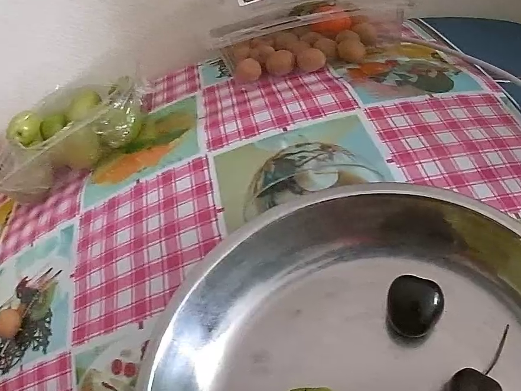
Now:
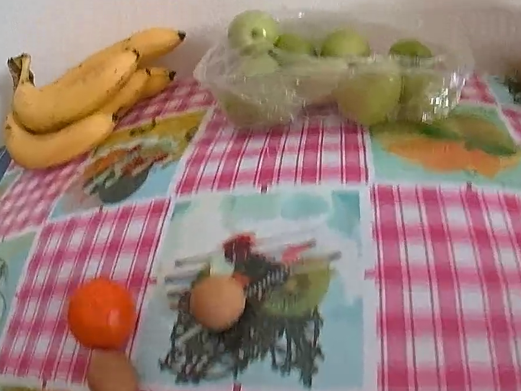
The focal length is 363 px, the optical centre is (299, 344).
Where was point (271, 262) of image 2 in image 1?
[34, 289]
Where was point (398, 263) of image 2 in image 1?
[86, 262]
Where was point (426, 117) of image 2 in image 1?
[115, 143]
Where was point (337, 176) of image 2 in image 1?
[65, 217]
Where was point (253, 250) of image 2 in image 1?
[27, 286]
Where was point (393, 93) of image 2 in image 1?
[89, 140]
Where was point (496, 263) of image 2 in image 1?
[144, 231]
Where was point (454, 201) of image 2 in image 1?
[126, 199]
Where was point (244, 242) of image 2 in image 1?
[23, 283]
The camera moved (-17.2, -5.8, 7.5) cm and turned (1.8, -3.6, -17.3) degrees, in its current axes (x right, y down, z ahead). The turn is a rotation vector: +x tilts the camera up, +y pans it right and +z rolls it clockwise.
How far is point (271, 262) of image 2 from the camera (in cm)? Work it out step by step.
Match in image 1: (34, 289)
Lens distortion: too large to triangulate
Depth by eye ~ 18.4 cm
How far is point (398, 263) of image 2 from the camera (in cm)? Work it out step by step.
Match in image 1: (86, 262)
Lens distortion: too large to triangulate
Depth by eye ~ 17.4 cm
